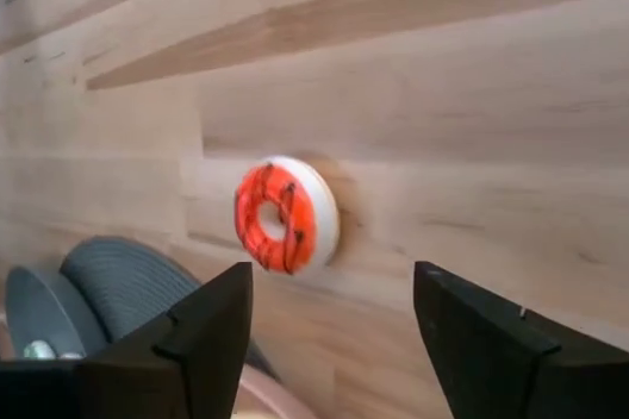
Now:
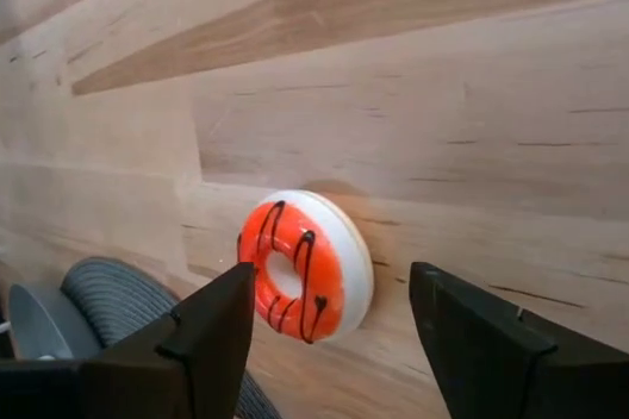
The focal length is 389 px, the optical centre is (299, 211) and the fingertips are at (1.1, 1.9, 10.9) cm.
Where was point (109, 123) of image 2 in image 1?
[119, 115]
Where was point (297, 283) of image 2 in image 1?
[281, 228]
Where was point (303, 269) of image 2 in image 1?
[288, 214]
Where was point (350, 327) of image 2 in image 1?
[324, 260]
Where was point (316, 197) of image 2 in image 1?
[298, 161]
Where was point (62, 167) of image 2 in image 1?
[69, 157]
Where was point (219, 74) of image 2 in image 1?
[223, 72]
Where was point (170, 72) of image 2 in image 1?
[180, 70]
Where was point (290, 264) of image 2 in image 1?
[276, 210]
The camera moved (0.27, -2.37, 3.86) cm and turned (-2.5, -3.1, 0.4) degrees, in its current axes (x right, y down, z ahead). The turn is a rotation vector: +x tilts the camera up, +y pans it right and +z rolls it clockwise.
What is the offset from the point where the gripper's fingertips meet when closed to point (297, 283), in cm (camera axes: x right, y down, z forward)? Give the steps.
Match in image 1: (281, 228)
Lens distortion: small
With the camera's turn undone = (281, 228) rotated by (2.5, 3.1, -0.4) degrees = (302, 211)
Shift in y = 211 - 283 = -72 px
Pixels from centre = 211 - 211 = 0 px
Depth = (focal length × move down - pixels from centre × move ahead) / shift = (389 × (-2.37) - 0 × 3.86) / (-72) = (-921.93 - 0) / (-72) = -921.93 / (-72) = 12.8 cm
Right of the camera = (x - centre x) × depth / focal length = (297 - 299) × 12.8 / 389 = -0.1 cm
Down from the camera = (y - centre y) × depth / focal length = (283 - 211) × 12.8 / 389 = 2.4 cm
Offset = (right, down, depth) - fingertips = (-0.1, 2.4, 12.8) - (1.1, 1.9, 10.9) = (-1.2, 0.5, 1.9) cm
Is that point where the fingertips would close? no
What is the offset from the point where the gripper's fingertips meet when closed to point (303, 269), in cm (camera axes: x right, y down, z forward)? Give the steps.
Match in image 1: (288, 214)
Lens distortion: small
With the camera's turn undone = (288, 214) rotated by (2.5, 3.1, -0.4) degrees = (309, 197)
Shift in y = 197 - 269 = -72 px
Pixels from centre = 197 - 211 = -14 px
Depth = (focal length × move down - pixels from centre × move ahead) / shift = (389 × (-2.37) - (-14) × 3.86) / (-72) = (-921.93 - (-54.04)) / (-72) = -867.89 / (-72) = 12.1 cm
Right of the camera = (x - centre x) × depth / focal length = (303 - 299) × 12.1 / 389 = 0.1 cm
Down from the camera = (y - centre y) × depth / focal length = (269 - 211) × 12.1 / 389 = 1.8 cm
Offset = (right, down, depth) - fingertips = (0.1, 1.8, 12.1) - (1.1, 1.9, 10.9) = (-1.0, -0.1, 1.2) cm
Is that point where the fingertips would close? maybe
